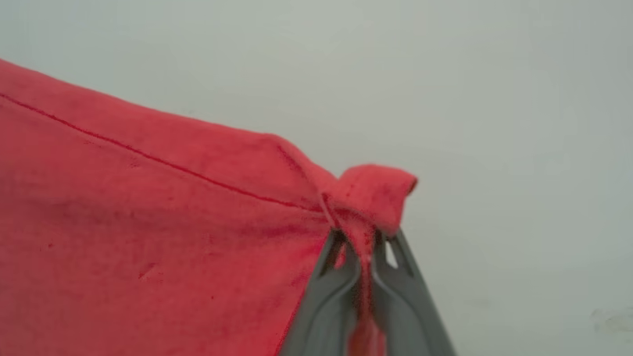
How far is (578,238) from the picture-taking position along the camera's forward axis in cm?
48.9

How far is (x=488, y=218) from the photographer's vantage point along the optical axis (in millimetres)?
529

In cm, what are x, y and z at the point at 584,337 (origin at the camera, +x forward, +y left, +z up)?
(53.3, -41.4, -24.8)

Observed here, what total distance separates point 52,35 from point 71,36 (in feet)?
0.144

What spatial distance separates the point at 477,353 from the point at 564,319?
0.156 meters

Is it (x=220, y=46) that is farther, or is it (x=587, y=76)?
(x=220, y=46)

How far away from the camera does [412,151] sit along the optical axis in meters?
0.539

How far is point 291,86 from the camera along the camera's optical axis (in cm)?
57.6

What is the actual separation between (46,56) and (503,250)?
84.3cm

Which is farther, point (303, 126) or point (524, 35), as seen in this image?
point (303, 126)

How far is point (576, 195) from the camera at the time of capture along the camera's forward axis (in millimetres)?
473

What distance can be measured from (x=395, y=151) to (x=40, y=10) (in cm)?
64.9

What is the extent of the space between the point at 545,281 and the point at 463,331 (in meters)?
0.164

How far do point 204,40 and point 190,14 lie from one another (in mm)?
40

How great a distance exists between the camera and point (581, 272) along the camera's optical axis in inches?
19.77

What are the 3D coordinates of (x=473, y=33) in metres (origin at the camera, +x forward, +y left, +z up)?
(0.459, -0.192, 0.178)

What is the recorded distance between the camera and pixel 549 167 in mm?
475

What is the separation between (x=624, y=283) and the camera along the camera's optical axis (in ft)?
1.585

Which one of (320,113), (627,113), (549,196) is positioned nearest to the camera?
(627,113)

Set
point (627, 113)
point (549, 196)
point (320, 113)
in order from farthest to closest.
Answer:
point (320, 113) > point (549, 196) > point (627, 113)

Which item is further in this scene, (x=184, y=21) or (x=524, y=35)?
(x=184, y=21)

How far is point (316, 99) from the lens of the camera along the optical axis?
567 mm

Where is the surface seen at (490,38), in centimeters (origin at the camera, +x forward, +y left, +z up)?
(45.4, -21.2, 17.1)
